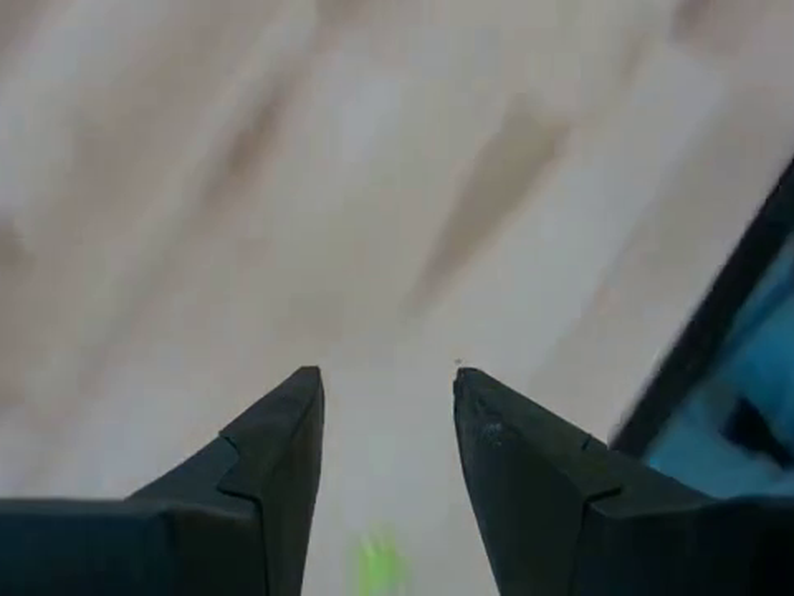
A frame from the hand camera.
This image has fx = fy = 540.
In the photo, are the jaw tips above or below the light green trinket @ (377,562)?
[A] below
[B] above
B
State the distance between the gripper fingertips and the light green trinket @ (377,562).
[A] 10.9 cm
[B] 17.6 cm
B
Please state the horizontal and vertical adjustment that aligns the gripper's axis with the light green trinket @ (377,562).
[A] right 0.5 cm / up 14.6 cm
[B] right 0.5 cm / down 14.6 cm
B
